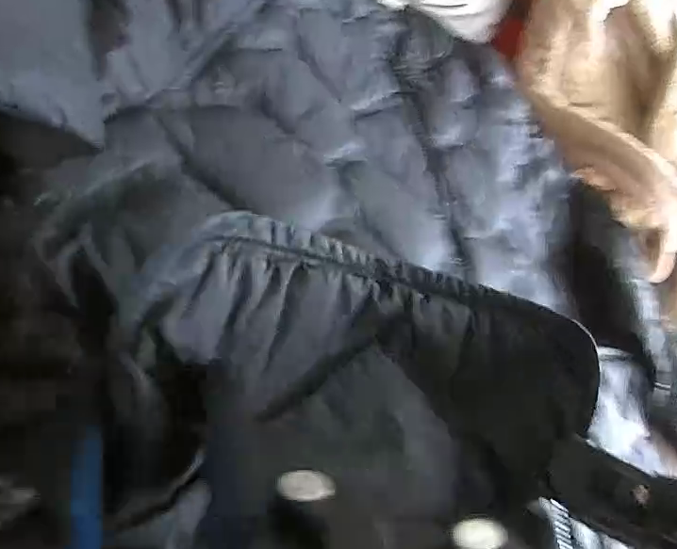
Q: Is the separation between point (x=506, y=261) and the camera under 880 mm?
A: Yes
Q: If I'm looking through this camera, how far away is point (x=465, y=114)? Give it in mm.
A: 387
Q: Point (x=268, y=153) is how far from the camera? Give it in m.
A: 0.220
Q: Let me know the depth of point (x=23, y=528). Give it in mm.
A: 62
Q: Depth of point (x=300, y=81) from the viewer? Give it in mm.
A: 258
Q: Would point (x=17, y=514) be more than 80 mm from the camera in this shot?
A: No
